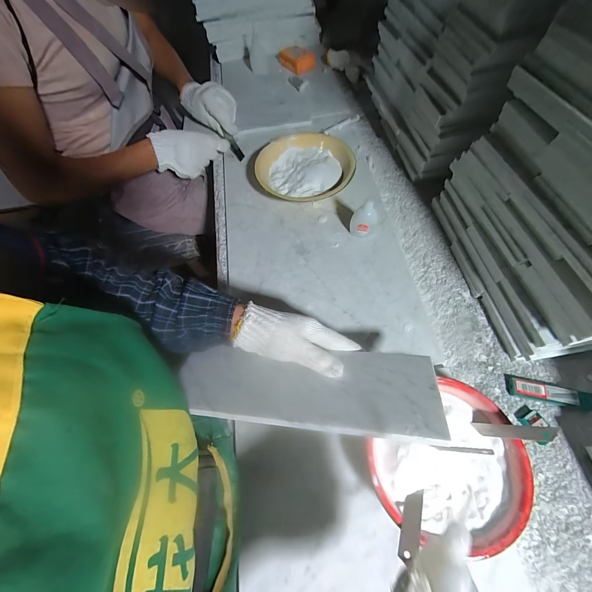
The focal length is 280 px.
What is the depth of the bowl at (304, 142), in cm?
55.8
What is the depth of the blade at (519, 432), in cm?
30.1
